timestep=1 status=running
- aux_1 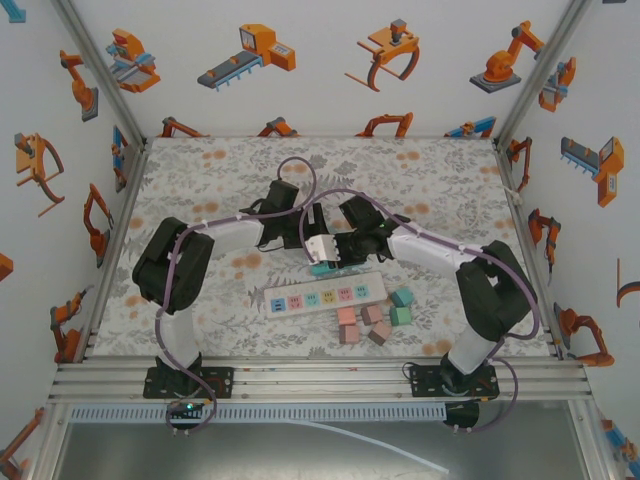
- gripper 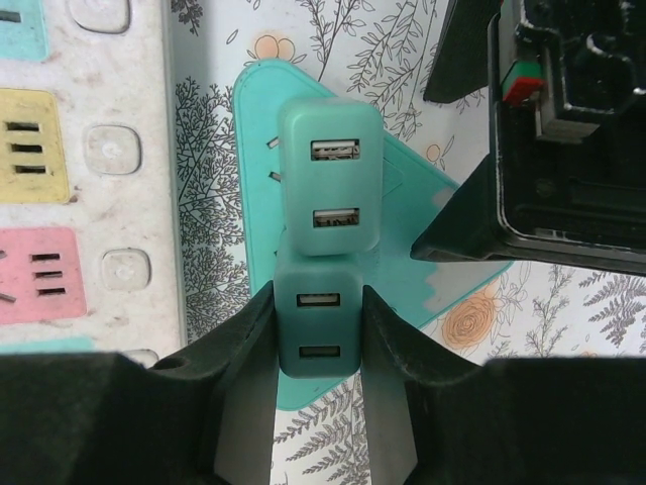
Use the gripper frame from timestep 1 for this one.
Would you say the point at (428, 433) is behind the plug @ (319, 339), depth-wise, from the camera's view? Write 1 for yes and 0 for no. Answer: 0
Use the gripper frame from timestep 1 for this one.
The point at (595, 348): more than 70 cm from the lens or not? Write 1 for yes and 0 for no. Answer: 0
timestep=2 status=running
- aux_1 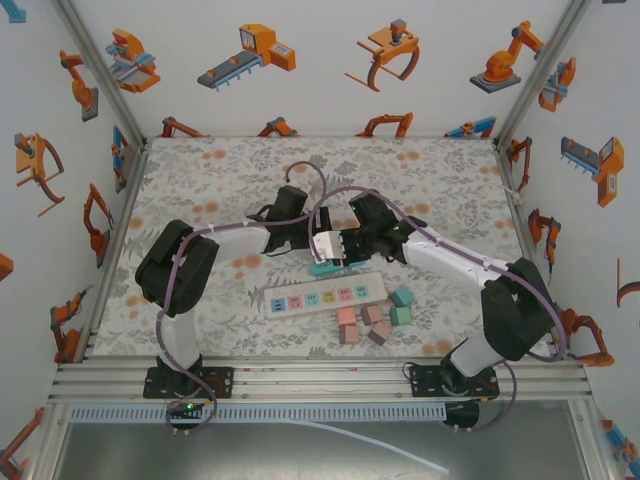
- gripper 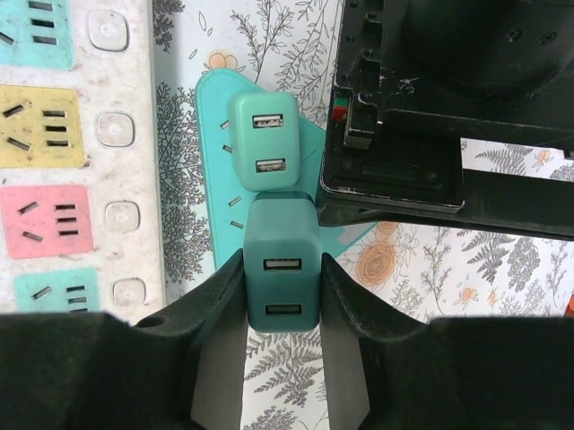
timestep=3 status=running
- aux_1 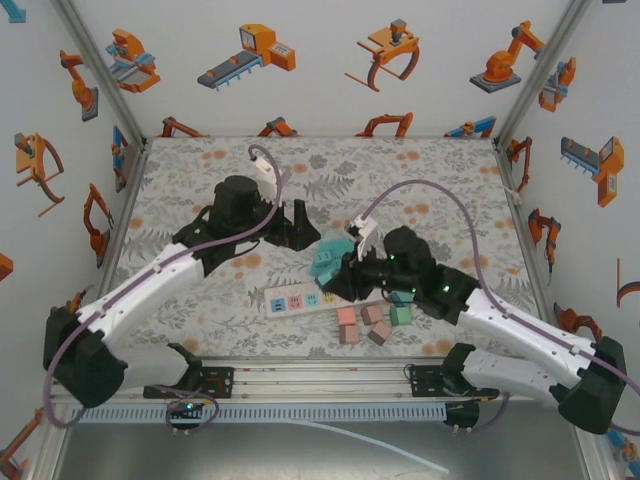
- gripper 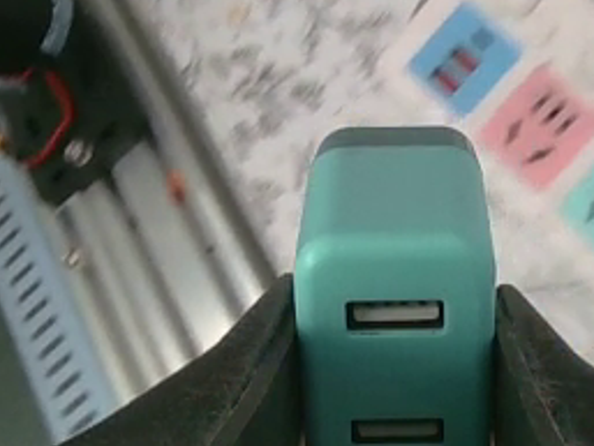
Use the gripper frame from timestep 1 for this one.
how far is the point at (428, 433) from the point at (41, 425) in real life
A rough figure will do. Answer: 5 cm.
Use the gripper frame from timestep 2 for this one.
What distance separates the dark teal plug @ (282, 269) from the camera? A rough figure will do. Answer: 12 cm.
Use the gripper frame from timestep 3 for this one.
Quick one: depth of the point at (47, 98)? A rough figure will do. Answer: 48 cm.
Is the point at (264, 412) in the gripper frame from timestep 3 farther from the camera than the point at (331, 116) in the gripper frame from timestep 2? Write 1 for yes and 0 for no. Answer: 0
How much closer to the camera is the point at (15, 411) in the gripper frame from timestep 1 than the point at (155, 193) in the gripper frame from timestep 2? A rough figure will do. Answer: 15 cm.
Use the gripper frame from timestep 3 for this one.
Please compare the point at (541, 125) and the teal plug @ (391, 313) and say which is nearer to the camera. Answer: The teal plug @ (391, 313).
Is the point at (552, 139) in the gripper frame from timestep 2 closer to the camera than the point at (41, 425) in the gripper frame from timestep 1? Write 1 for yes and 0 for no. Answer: 0
